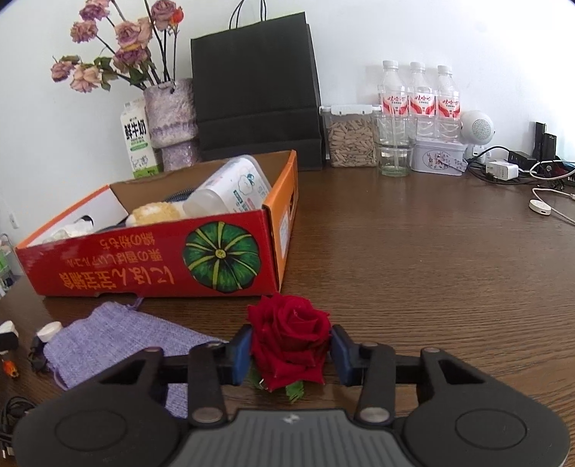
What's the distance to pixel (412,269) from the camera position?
Around 233 millimeters.

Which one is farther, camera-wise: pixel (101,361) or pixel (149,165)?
Pixel (149,165).

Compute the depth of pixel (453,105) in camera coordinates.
Around 495 millimeters.

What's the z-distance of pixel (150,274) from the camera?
Around 216 millimeters.

